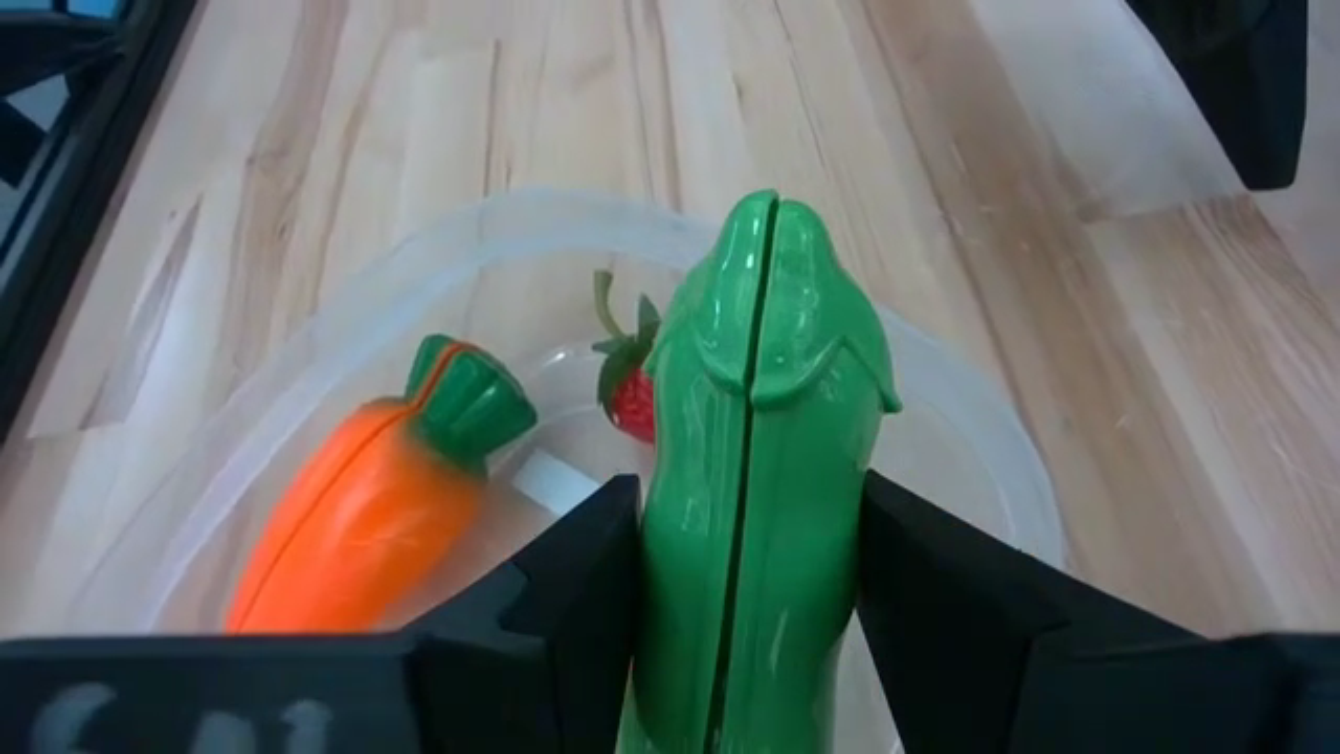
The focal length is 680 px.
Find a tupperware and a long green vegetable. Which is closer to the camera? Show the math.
Tupperware: pixel (985, 472), depth ~ 16.0 cm
Long green vegetable: pixel (748, 419), depth ~ 8.4 cm
Compare the depths: 8.4 < 16.0
Closer to the camera: long green vegetable
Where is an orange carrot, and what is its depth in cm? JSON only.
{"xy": [359, 514], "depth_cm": 14.5}
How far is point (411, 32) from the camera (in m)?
0.304
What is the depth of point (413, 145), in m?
0.266
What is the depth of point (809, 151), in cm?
22.2
